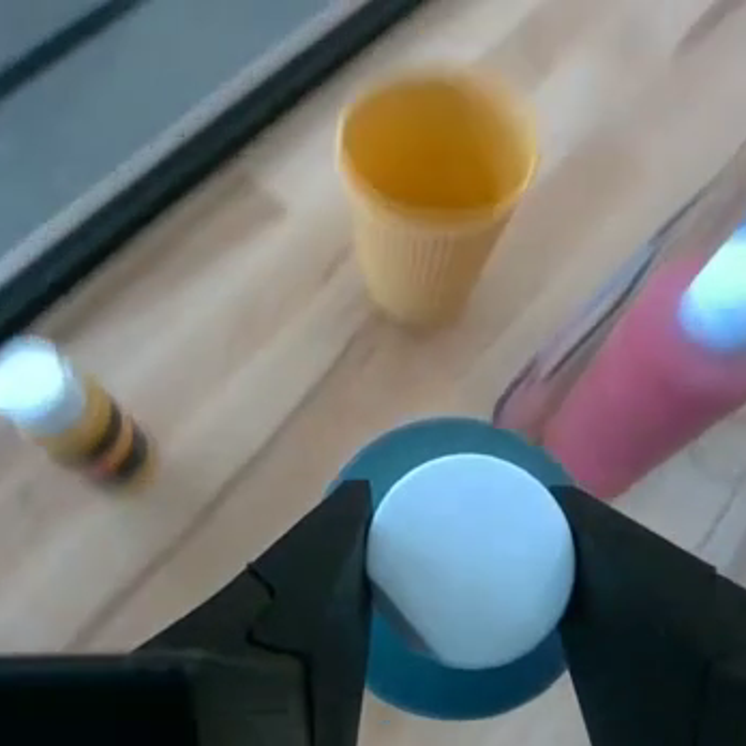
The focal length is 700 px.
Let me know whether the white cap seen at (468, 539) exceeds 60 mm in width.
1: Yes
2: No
2
